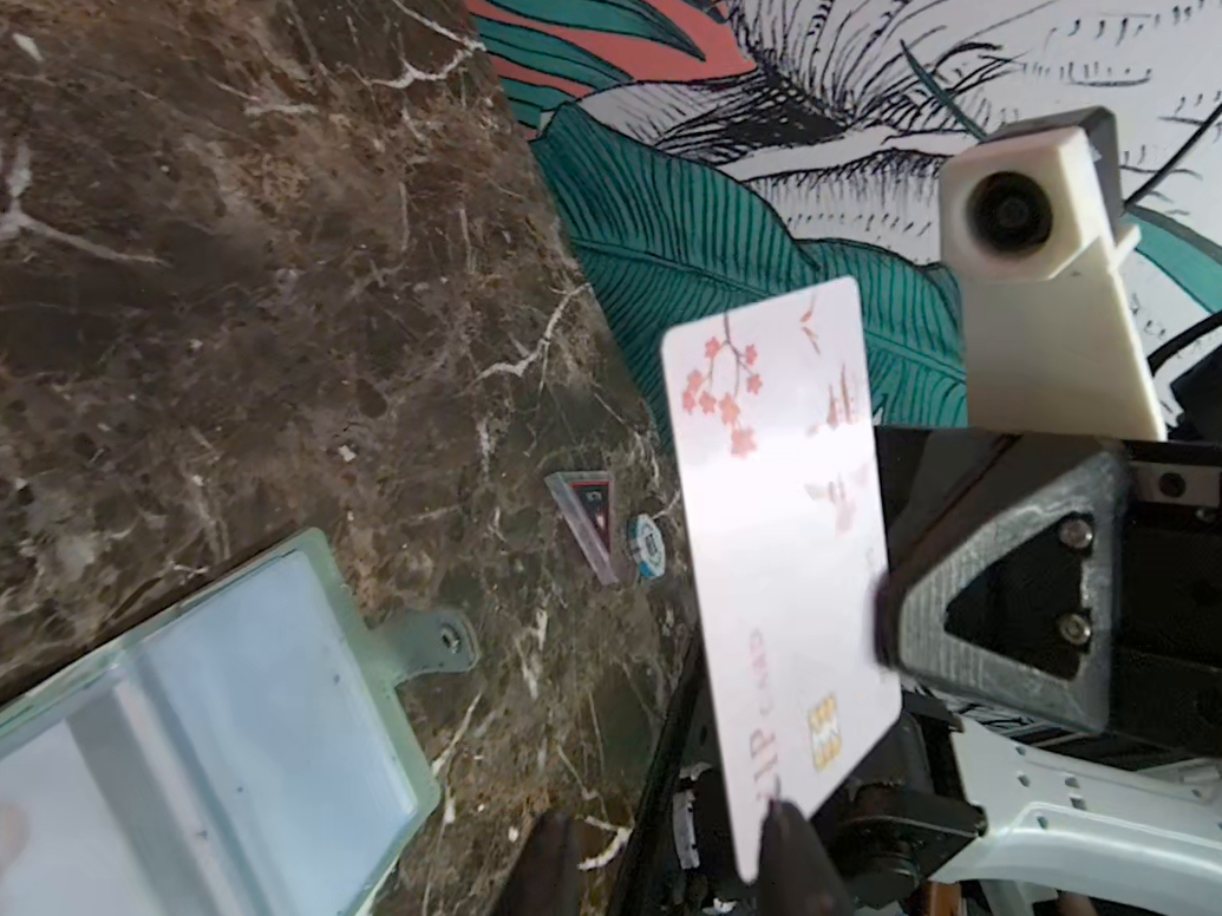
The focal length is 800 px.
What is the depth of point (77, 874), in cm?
18.1
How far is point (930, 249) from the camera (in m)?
0.621
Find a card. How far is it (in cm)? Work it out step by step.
Pixel: (766, 368)
Endpoints: (756, 303), (829, 794)
Span in the image = √((829 − 756)² + (794 − 303)²) = 496 px
Physical span ≈ 8.5 cm
Depth = focal length × physical span ÷ span in the image = 800 × 8.5 ÷ 496 = 13.7 cm
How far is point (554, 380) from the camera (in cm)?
49.5
